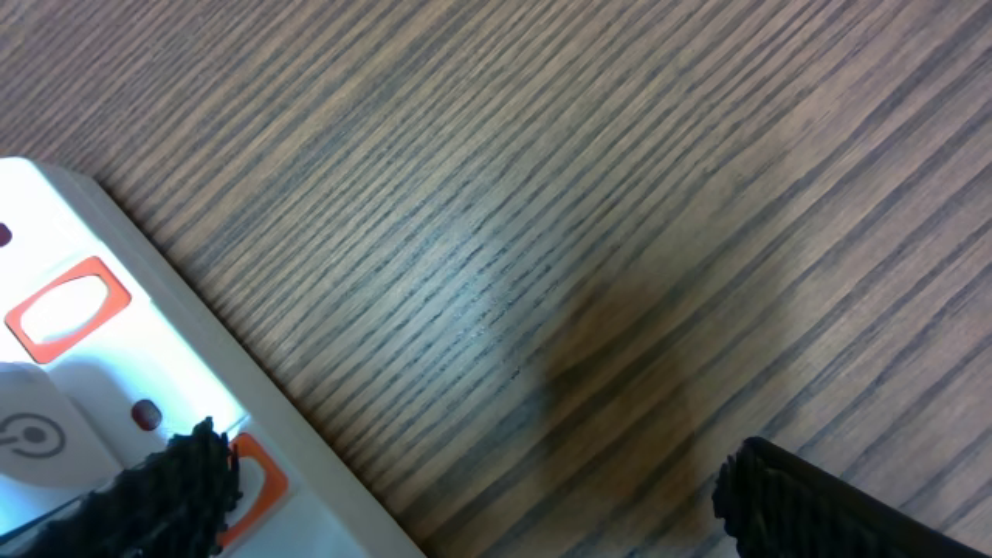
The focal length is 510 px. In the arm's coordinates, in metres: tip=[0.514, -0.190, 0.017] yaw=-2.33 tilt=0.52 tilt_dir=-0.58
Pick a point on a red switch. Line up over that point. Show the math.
Red switch: at (64, 304)
Where the gripper would land: (499, 437)
Error right in the picture ≈ -0.093 m
Error up in the picture ≈ 0.029 m
Picture right, in the arm's axes = (cos(yaw), sin(yaw)) = (cos(-2.33), sin(-2.33)) = (-0.688, -0.725)
Picture up, in the arm's axes = (-sin(yaw), cos(yaw)) = (0.725, -0.688)
Move = error right × picture right + error up × picture up = -0.093 × (-0.688, -0.725) + 0.029 × (0.725, -0.688) = (0.085, 0.047) m
New position = tip + move = (0.514, -0.190) + (0.085, 0.047) = (0.599, -0.143) m
Distance to move = √(0.085² + 0.047²) = 0.097 m
Already lined up (within 0.02 m)? 0.097 ≥ 0.02, so no
